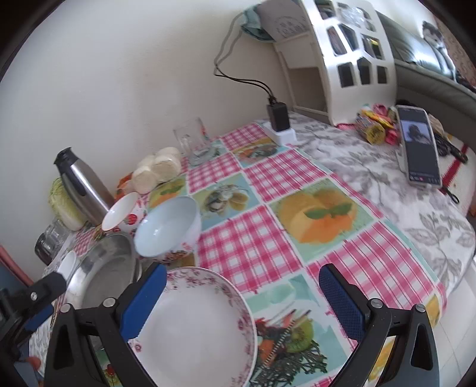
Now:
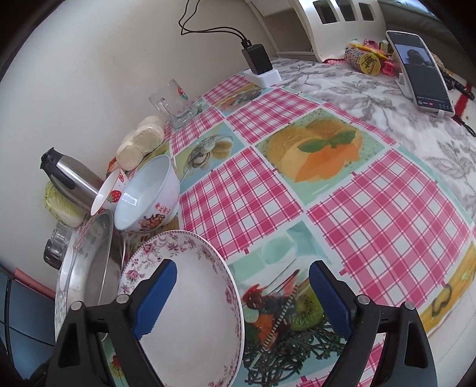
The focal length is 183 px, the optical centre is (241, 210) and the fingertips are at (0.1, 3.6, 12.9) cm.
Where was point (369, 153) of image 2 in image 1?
[360, 225]
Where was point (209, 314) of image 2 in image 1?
[221, 337]
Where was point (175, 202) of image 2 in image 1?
[195, 241]
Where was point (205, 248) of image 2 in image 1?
[225, 286]
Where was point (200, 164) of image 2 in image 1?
[217, 210]
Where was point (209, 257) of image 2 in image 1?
[227, 293]
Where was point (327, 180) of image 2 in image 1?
[324, 244]
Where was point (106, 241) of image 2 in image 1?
[118, 259]
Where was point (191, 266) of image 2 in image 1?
[207, 298]
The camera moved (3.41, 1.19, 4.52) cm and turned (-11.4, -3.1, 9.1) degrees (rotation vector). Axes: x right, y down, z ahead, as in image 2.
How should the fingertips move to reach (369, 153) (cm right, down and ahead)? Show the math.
Match in image 1: (360, 225)
Lens distortion: too large to triangulate
Depth by eye ≈ 14.6 cm
Right of the camera ≈ 13.1 cm
Down from the camera ≈ -5.7 cm
From the fingertips = (right, down, depth) − fingertips = (13.1, -5.7, 14.6) − (0.1, 3.6, 12.9) = (13.0, -9.3, 1.7) cm
Between the fingers? no
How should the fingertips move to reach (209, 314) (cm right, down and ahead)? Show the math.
Match in image 1: (221, 337)
Lens distortion: too large to triangulate
Depth by eye ≈ 13.5 cm
Right of the camera ≈ -2.7 cm
Down from the camera ≈ 8.8 cm
From the fingertips = (right, down, depth) − fingertips = (-2.7, 8.8, 13.5) − (0.1, 3.6, 12.9) = (-2.8, 5.2, 0.6) cm
Between the fingers? no
